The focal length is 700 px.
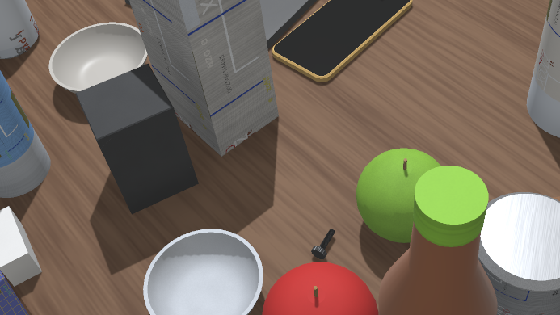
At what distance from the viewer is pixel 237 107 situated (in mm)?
593

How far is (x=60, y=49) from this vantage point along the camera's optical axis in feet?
2.266

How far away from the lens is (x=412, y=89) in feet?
2.113

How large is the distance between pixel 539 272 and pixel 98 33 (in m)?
0.497

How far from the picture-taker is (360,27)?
2.270 ft

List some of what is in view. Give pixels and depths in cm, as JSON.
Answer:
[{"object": "bottle", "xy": [440, 270], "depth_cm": 30.9}, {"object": "bowl", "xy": [203, 283], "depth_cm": 53.6}, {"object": "block", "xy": [10, 246], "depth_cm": 54.6}]

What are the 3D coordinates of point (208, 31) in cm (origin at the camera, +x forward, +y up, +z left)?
(52.0, 9.3, 5.3)

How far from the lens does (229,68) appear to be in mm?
558

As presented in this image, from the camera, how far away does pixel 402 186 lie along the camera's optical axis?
19.62 inches

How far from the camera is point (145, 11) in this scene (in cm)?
55.1

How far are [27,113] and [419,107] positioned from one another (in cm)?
37.1

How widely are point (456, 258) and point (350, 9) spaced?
0.454 meters

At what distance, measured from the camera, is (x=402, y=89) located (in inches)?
25.40

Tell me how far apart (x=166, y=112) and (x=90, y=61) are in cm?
21.9

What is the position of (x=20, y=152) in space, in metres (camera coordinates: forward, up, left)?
(0.587, 0.004, 0.215)
